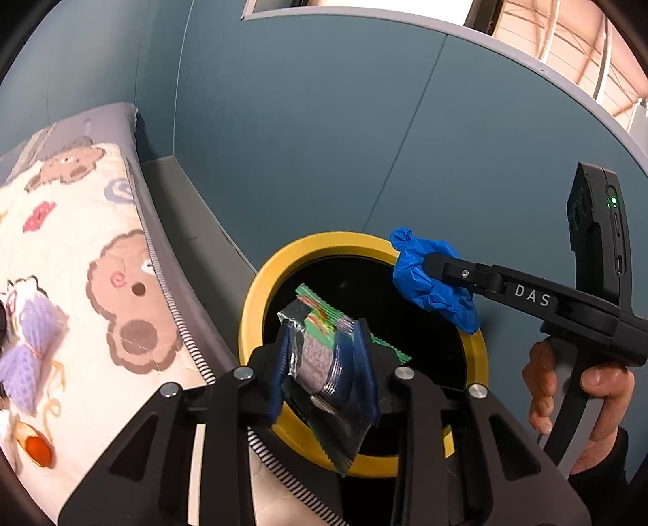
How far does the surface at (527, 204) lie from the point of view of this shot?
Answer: 24.9 centimetres
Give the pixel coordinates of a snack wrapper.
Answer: (324, 356)
